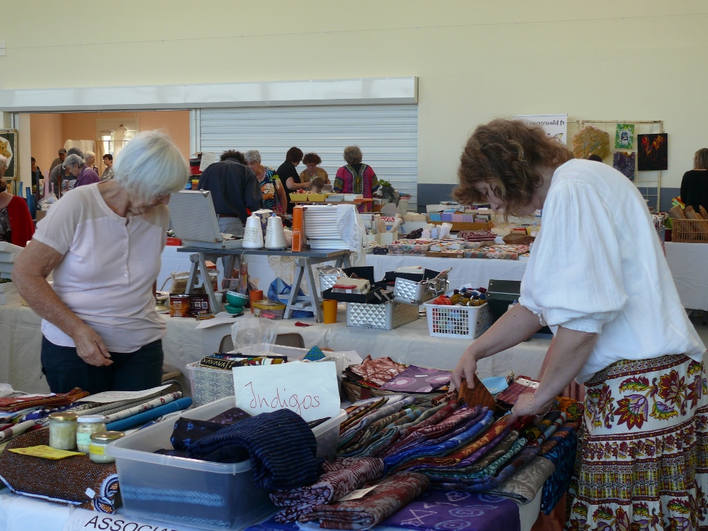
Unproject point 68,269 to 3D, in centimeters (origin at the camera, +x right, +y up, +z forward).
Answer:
(-85, -1, 206)

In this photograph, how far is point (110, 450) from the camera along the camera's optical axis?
1.18 m

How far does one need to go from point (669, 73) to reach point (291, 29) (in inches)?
199

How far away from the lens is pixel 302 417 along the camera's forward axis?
1.38m

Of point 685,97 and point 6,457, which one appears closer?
point 6,457

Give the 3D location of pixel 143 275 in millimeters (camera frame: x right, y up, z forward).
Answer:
(-661, -31, 2165)

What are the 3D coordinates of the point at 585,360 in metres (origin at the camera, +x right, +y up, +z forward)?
(0.46, -0.19, 1.36)

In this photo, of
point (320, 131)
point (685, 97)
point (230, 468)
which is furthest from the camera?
point (320, 131)

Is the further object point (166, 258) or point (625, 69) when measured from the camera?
point (625, 69)

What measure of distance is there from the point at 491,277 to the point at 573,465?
11.3 feet

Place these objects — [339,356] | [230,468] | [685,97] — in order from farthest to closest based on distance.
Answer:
[685,97]
[339,356]
[230,468]

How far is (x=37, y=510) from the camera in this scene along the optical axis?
1.27 m

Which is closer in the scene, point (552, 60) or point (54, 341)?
point (54, 341)

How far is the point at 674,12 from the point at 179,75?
268 inches

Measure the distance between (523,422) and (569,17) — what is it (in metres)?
8.32

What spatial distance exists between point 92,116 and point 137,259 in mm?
16220

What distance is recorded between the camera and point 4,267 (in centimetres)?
371

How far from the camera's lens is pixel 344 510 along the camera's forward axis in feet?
3.59

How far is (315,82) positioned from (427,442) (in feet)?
29.1

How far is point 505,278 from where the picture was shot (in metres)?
4.95

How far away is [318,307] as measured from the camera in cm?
322

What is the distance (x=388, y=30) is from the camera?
9.50m

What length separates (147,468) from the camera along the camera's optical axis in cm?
116
